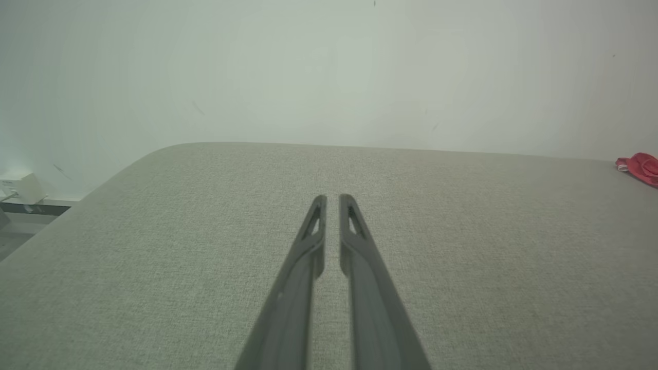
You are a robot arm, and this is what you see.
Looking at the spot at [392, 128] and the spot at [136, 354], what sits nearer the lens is the spot at [136, 354].
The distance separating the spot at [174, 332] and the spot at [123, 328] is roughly 40 mm.
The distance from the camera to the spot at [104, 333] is 173 mm.
